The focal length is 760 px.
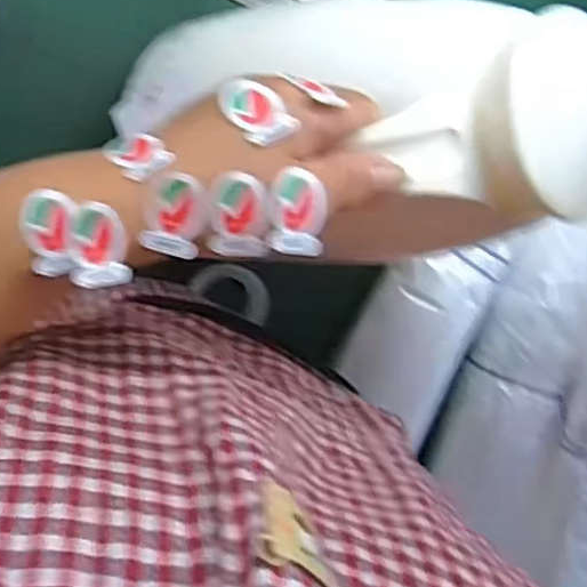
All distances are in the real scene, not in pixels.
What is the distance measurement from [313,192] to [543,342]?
39.0cm

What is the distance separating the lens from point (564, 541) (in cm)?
63.7

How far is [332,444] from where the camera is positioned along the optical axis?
0.375 meters

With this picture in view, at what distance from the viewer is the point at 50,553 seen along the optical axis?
0.230 m

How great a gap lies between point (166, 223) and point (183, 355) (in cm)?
9.5

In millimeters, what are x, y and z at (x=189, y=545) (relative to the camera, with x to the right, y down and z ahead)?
(-34, 75, 252)

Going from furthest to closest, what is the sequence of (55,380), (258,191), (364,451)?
(364,451)
(55,380)
(258,191)

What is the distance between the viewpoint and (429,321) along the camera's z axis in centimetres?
58.9

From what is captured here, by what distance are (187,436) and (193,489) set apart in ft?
0.098

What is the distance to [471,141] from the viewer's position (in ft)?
1.081

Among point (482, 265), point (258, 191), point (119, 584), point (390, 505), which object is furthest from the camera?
point (482, 265)

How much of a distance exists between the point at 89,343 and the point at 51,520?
0.118 metres

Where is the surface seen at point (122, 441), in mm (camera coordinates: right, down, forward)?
(-63, 52, 285)

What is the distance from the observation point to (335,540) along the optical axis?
0.958ft

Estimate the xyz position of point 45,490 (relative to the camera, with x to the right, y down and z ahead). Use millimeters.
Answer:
(-79, 61, 247)

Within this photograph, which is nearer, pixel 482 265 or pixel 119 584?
pixel 119 584

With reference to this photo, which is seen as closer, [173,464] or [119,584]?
[119,584]

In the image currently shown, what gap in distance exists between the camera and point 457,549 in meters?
0.319

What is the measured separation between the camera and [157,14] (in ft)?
1.684

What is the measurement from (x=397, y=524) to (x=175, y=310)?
17.0 centimetres

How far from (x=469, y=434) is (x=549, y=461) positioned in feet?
0.179

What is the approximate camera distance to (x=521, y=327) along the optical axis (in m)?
0.626

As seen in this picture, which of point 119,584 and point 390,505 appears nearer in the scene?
point 119,584
